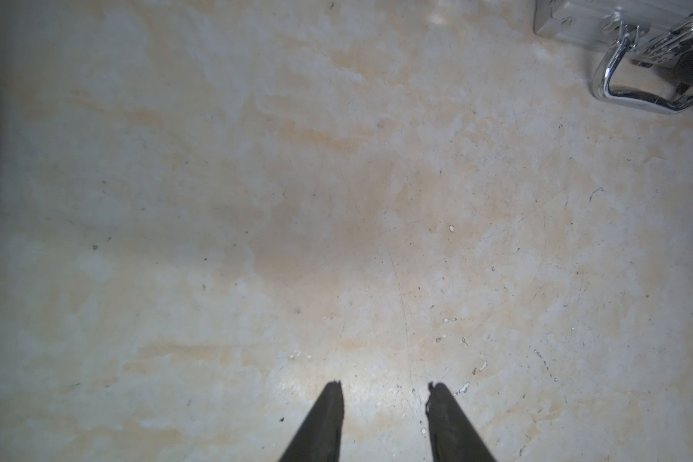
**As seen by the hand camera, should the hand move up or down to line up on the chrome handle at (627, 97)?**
Up.

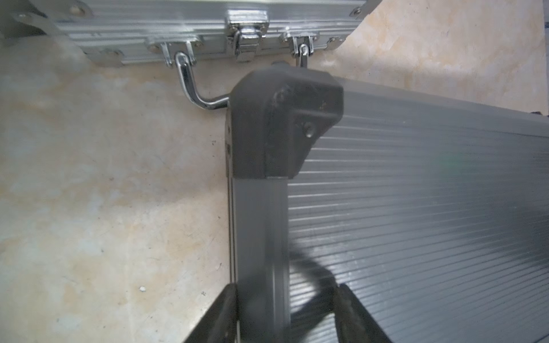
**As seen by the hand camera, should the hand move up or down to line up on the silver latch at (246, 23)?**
Up.

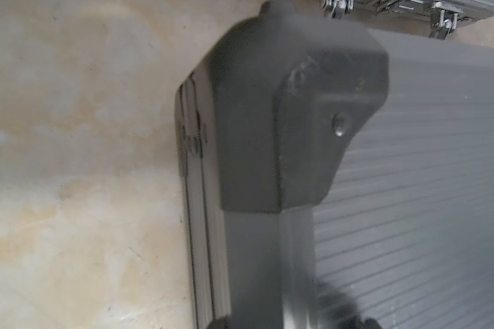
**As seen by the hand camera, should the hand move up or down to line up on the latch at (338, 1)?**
Up.

